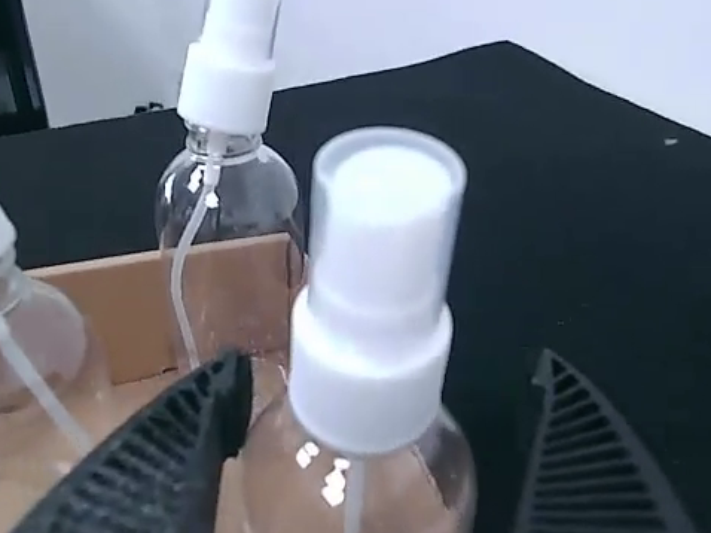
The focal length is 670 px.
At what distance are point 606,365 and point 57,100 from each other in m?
1.662

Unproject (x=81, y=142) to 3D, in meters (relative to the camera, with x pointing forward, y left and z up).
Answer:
(0.377, 0.156, 0.071)

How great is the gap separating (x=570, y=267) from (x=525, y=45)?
0.946 feet

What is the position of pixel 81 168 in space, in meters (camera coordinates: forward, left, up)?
(0.357, 0.148, 0.052)

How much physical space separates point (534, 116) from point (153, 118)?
23.9 cm

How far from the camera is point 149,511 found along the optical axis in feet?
0.285

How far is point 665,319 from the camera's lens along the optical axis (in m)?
0.289

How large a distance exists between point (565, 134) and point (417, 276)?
1.168ft

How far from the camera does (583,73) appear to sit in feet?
1.647

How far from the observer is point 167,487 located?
0.300 feet

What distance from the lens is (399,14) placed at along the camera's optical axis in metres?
0.666

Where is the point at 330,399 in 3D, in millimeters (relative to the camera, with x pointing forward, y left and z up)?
(103, 4, -20)

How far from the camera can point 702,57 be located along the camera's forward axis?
429 millimetres

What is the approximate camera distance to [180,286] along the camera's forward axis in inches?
7.34

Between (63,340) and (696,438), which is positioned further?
(696,438)

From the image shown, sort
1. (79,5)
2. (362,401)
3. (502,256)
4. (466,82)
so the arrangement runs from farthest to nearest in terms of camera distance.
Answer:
(79,5)
(466,82)
(502,256)
(362,401)

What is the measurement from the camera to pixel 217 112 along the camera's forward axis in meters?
0.162

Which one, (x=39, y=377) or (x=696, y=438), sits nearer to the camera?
(x=39, y=377)

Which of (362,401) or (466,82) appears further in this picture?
(466,82)

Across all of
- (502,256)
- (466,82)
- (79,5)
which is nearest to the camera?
(502,256)

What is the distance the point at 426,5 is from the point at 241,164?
515 mm

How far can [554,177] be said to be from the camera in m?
0.378

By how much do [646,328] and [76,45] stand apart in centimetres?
157.2
